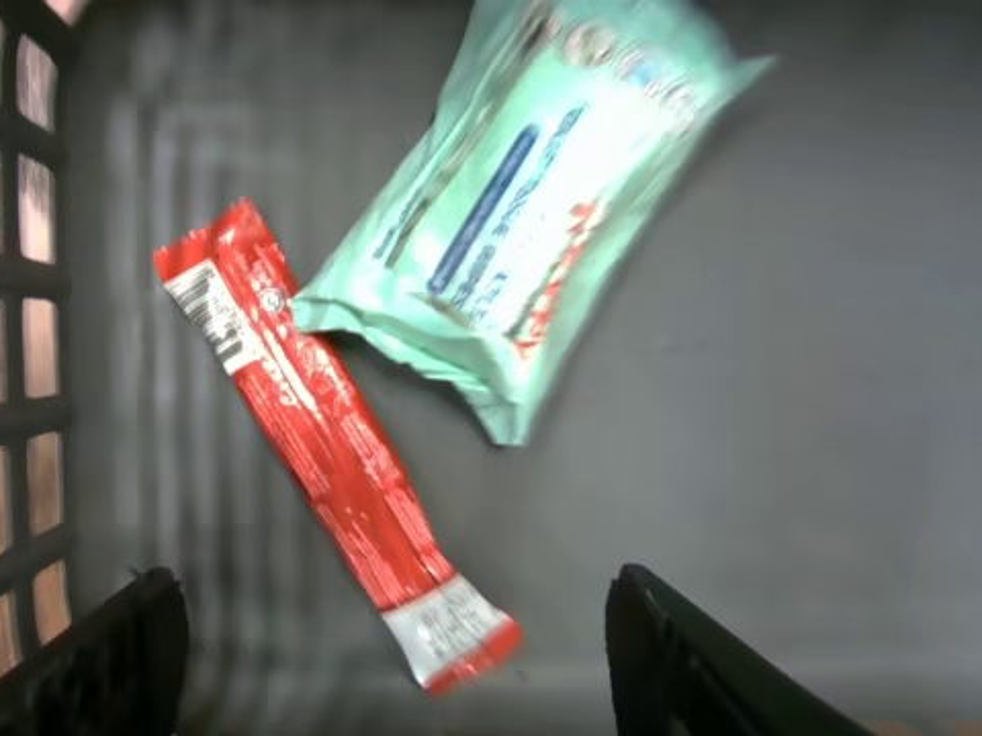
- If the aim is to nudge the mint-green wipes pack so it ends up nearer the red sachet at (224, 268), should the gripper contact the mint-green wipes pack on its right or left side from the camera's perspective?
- Right.
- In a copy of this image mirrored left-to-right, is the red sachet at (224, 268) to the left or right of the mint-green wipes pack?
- Right.
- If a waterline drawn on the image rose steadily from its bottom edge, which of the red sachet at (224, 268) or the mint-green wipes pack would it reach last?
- The mint-green wipes pack.
